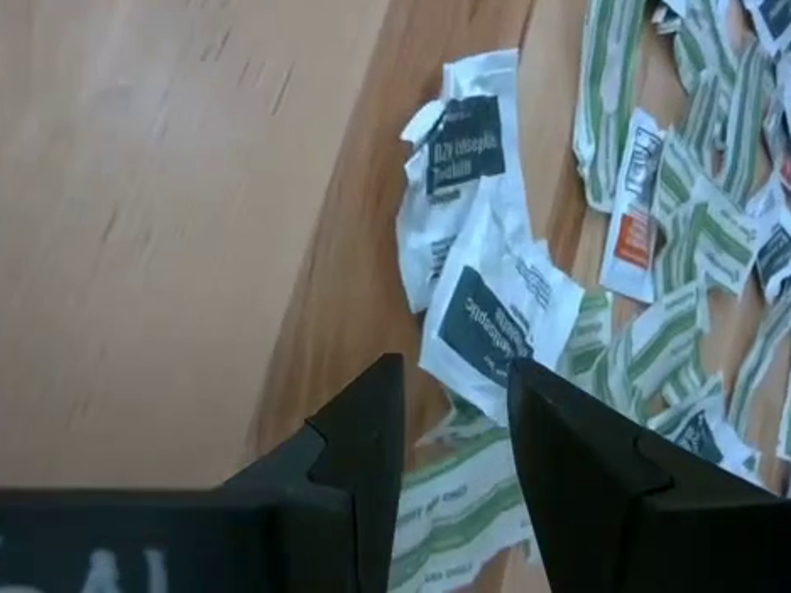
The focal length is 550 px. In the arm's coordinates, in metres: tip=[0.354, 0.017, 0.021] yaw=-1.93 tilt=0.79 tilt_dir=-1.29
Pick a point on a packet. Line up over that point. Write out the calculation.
Packet: pixel (504, 299)
Spot straight below the gripper: (421, 385)
Gap right in the image ≈ 0.028 m
Gap up in the image ≈ 0.020 m
Image right, in the arm's axes = (cos(yaw), sin(yaw)) = (cos(-1.93), sin(-1.93)) = (-0.352, -0.936)
Image up, in the arm's axes = (-sin(yaw), cos(yaw)) = (0.936, -0.352)
Move = gap right * image right + gap up * image up = 0.028 * (-0.352, -0.936) + 0.020 * (0.936, -0.352) = (0.009, -0.033) m
Goal = tip + move = (0.354, 0.017) + (0.009, -0.033) = (0.363, -0.016) m
Distance to move = sqrt(0.009^2 + (-0.033)^2) = 0.034 m
Lined up before the move (within 0.02 m)? 0.034 >= 0.02, so no
